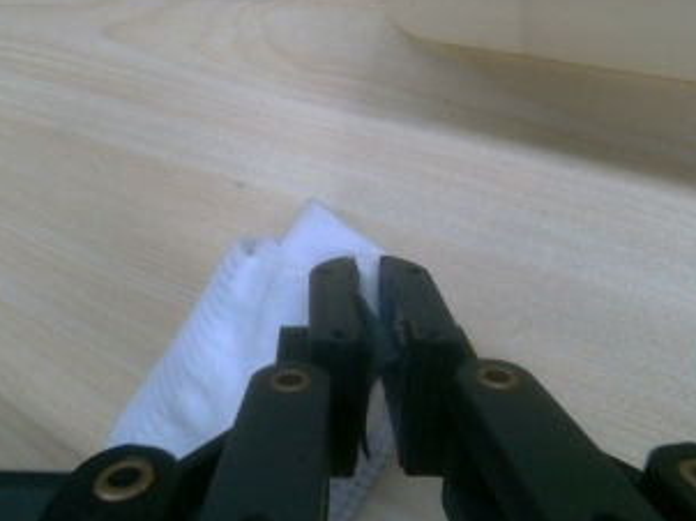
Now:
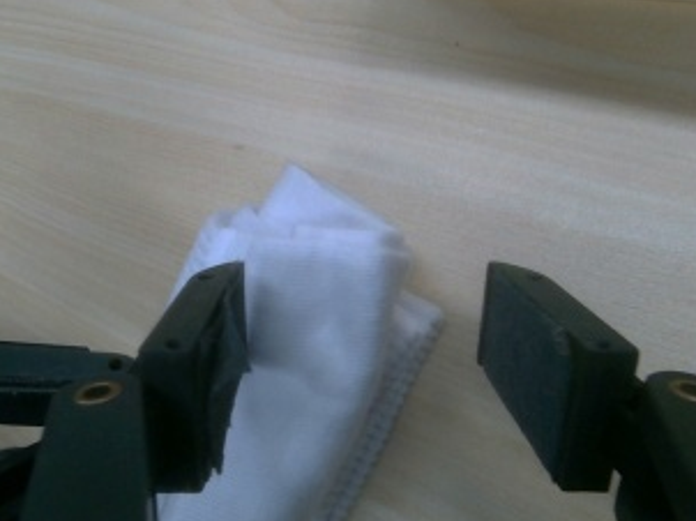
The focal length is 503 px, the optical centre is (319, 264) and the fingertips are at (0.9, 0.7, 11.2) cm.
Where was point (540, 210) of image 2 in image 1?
[520, 255]
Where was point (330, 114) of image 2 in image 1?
[329, 157]
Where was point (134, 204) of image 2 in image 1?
[136, 234]
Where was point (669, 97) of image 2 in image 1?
[634, 158]
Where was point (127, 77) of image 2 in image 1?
[132, 112]
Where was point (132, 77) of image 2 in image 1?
[137, 113]
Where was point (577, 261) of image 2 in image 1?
[554, 302]
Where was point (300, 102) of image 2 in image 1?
[300, 145]
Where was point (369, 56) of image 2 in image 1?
[366, 106]
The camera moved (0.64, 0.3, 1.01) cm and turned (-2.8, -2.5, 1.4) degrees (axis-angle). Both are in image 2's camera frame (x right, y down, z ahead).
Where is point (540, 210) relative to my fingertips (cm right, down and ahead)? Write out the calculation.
In image 1: (520, 255)
Lens distortion: small
With the camera's turn undone = (520, 255) rotated by (2.8, 2.5, -1.4) degrees = (546, 225)
Disparity in y = 225 − 210 = 15 px
Pixels from centre = 225 − 264 = -39 px
Depth = (focal length × move down − pixels from centre × move ahead) ÷ disparity = (503 × 0.3 − (-39) × 1.01) ÷ 15 = (150.9 − (-39.39)) ÷ 15 = 190.29 ÷ 15 = 12.7 cm
Right of the camera = (x − centre x) × depth ÷ focal length = (540 − 319) × 12.7 ÷ 503 = 5.6 cm
Down from the camera = (y − centre y) × depth ÷ focal length = (210 − 264) × 12.7 ÷ 503 = -1.4 cm
Offset = (right, down, depth) − fingertips = (5.6, -1.4, 12.7) − (0.9, 0.7, 11.2) = (4.7, -2.1, 1.5) cm
Would the fingertips close on that exact spot? no
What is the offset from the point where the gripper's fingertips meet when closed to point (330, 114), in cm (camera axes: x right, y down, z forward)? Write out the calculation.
In image 1: (329, 157)
Lens distortion: small
With the camera's turn undone = (329, 157) rotated by (2.8, 2.5, -1.4) degrees = (348, 130)
Disparity in x = 348 − 330 = 18 px
Pixels from centre = 348 − 319 = 29 px
Depth = (focal length × move right − pixels from centre × move ahead) ÷ disparity = (503 × 0.64 − 29 × 1.01) ÷ 18 = (321.92 − 29.29) ÷ 18 = 292.63 ÷ 18 = 16.3 cm
Right of the camera = (x − centre x) × depth ÷ focal length = (330 − 319) × 16.3 ÷ 503 = 0.4 cm
Down from the camera = (y − centre y) × depth ÷ focal length = (114 − 264) × 16.3 ÷ 503 = -4.9 cm
Offset = (right, down, depth) − fingertips = (0.4, -4.9, 16.3) − (0.9, 0.7, 11.2) = (-0.5, -5.6, 5.1) cm
Would the fingertips close on that exact spot? no
